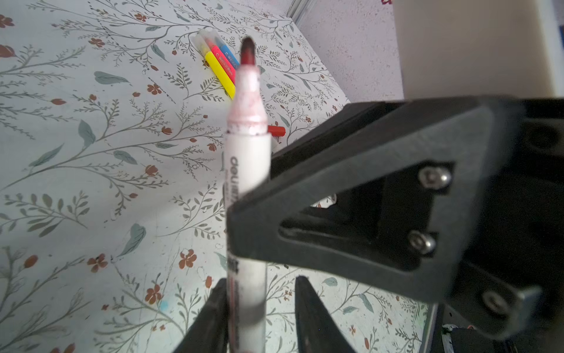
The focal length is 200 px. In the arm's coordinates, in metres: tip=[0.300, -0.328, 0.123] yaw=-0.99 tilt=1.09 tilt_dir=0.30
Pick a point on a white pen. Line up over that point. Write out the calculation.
White pen: at (247, 171)
Going straight down, the gripper lands at: (202, 298)
Gap right in the image ≈ -0.030 m, after correcting for the viewing angle (in raw pixels, the point is right of the landing spot)
Gap up in the image ≈ 0.028 m
Image right, in the arm's axes = (cos(yaw), sin(yaw)) = (cos(-0.99), sin(-0.99)) = (0.549, -0.836)
Image up, in the arm's axes = (-sin(yaw), cos(yaw)) = (0.836, 0.549)
Move = gap right * image right + gap up * image up = -0.030 * (0.549, -0.836) + 0.028 * (0.836, 0.549) = (0.007, 0.040) m
New position = tip + move = (0.300, -0.328) + (0.007, 0.040) = (0.307, -0.288) m
Distance to move = sqrt(0.007^2 + 0.040^2) = 0.041 m
Lined up before moving (within 0.02 m)? 0.041 >= 0.02, so no
